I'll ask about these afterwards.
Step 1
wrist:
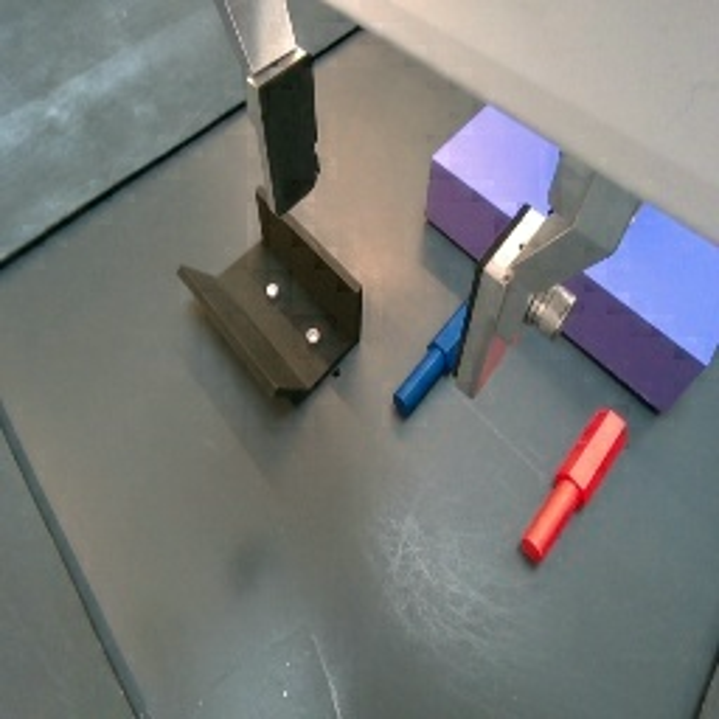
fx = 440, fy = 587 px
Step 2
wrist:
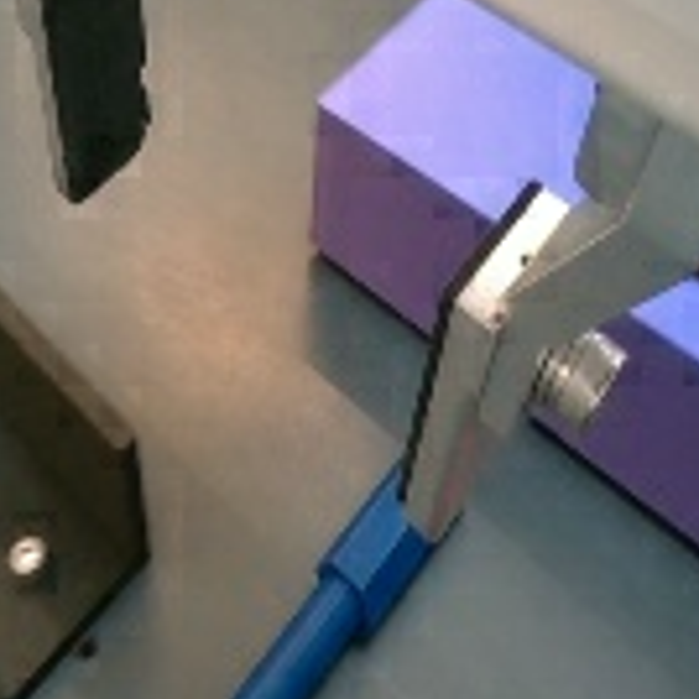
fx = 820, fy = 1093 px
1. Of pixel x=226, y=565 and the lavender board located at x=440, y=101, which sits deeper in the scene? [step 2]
the lavender board located at x=440, y=101
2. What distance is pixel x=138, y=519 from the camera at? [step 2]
240 mm
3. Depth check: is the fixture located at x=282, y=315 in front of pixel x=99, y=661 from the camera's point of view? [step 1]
no
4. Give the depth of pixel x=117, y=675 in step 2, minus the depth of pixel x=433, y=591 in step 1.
-41 mm
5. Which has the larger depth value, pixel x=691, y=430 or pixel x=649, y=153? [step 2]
pixel x=691, y=430
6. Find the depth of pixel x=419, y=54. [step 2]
317 mm
